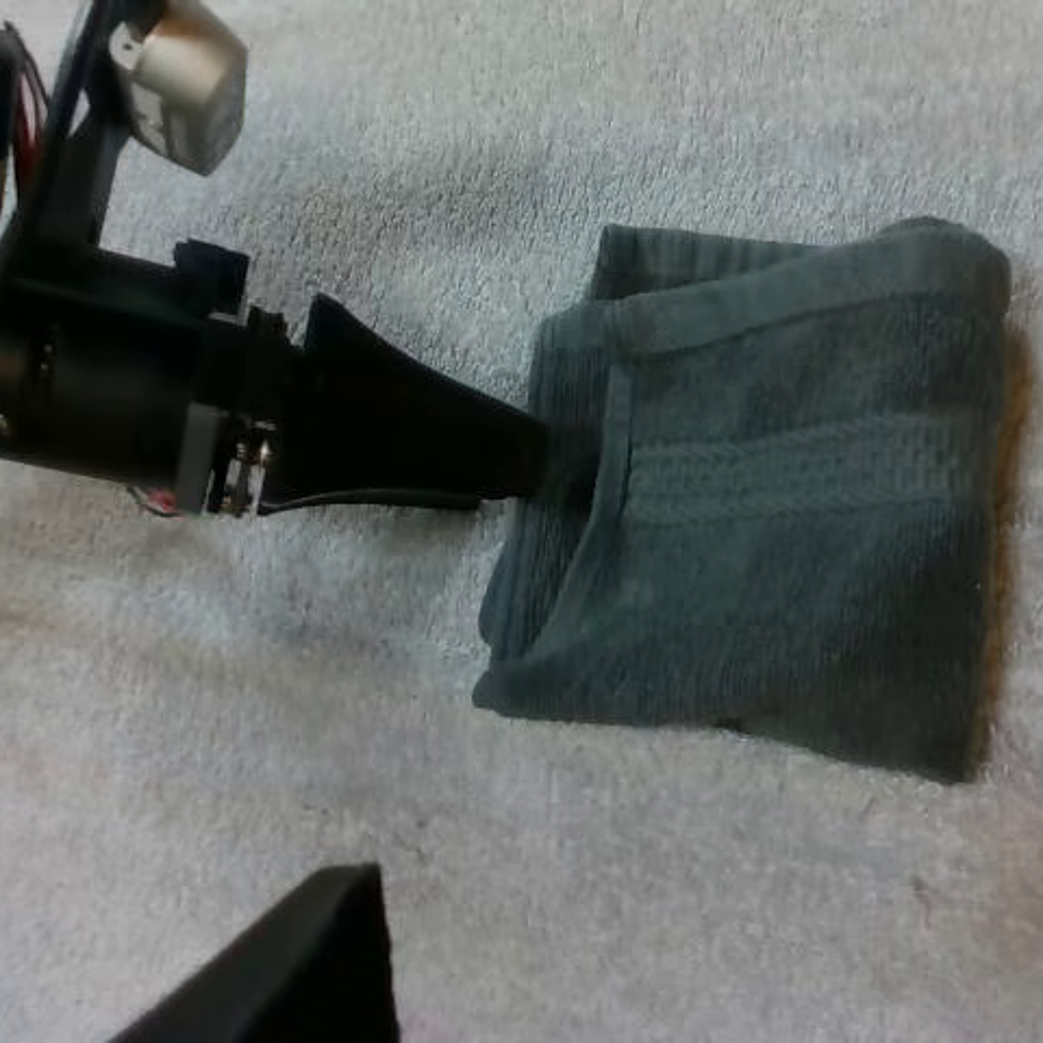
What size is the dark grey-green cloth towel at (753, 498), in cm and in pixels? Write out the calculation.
Actual span ≈ 14.7 cm
Endpoints: (720, 724), (790, 246)
Span in pixels = √((790 − 720)² + (724 − 246)²) = 483 px
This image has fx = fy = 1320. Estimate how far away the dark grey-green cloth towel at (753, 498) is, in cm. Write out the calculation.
Distance from the camera = focal length × actual span / span in pixels = 1320 × 14.7 / 483 = 40.2 cm
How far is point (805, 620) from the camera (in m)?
0.374
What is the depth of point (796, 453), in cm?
38.7
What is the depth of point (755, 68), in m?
0.428
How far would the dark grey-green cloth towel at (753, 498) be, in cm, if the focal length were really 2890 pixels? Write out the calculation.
Distance from the camera = focal length × actual span / span in pixels = 2890 × 14.7 / 483 = 88.0 cm
